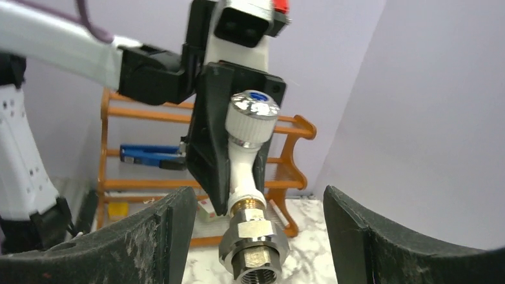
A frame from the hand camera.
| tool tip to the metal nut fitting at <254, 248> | 3 centimeters |
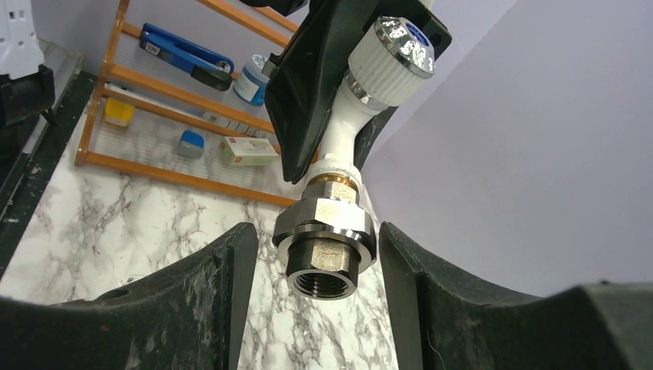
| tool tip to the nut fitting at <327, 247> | 3 centimeters |
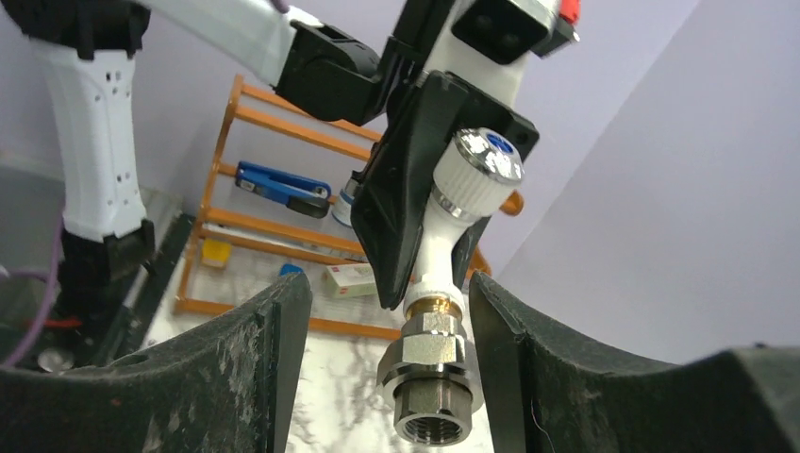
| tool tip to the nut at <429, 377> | 4 centimeters |
